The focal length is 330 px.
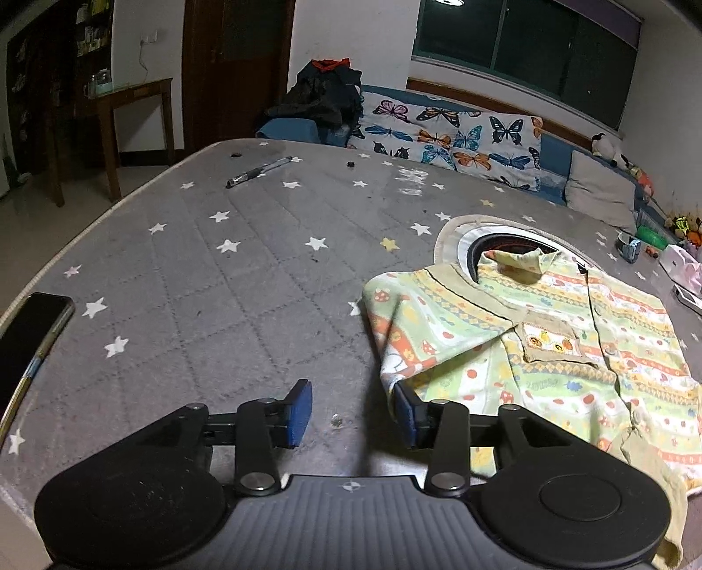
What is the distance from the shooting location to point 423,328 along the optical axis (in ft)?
0.692

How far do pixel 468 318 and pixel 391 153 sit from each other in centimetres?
158.0

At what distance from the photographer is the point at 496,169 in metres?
1.633

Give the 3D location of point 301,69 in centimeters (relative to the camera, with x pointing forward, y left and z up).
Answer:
(167.7, 33.6, 156.0)

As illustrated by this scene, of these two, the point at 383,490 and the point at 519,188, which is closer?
the point at 383,490

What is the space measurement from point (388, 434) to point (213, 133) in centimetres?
259.2

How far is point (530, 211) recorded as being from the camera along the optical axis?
19.62 inches

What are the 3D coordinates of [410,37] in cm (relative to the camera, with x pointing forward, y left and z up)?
(146.7, -35.1, 168.2)

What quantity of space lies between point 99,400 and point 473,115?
204.3cm

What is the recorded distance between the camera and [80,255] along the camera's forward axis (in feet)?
0.883

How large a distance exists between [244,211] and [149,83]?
2315mm

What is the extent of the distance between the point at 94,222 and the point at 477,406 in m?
0.473

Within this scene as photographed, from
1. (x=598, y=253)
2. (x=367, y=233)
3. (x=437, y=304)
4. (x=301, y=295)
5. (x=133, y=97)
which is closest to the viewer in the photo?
(x=437, y=304)

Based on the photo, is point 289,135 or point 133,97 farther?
point 133,97

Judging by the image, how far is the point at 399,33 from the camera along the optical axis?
1.457 metres

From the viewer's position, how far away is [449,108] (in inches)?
62.91

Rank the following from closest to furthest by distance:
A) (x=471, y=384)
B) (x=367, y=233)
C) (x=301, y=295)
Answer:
1. (x=471, y=384)
2. (x=301, y=295)
3. (x=367, y=233)

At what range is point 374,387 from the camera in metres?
0.208

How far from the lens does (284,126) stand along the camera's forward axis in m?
1.239

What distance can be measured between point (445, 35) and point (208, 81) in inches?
73.91

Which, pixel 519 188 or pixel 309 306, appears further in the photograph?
pixel 519 188

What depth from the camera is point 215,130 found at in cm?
205.0

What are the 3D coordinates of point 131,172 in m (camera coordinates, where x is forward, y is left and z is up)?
(2.129, 1.889, 1.173)
